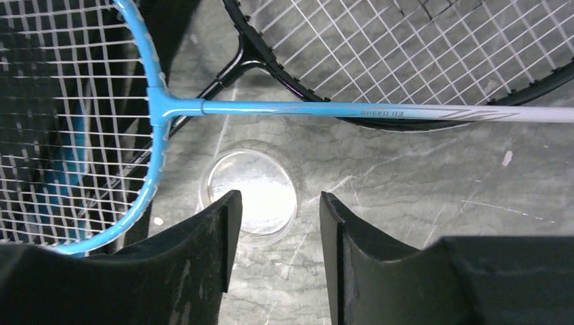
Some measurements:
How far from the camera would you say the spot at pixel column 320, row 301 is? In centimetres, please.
20.5
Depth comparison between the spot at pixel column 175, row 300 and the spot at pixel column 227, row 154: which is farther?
spot at pixel column 227, row 154
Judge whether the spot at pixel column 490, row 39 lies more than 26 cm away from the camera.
no
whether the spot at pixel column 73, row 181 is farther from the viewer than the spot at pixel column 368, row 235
yes
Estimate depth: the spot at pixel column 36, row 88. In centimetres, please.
16.9
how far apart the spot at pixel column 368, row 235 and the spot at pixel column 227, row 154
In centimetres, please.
12.5
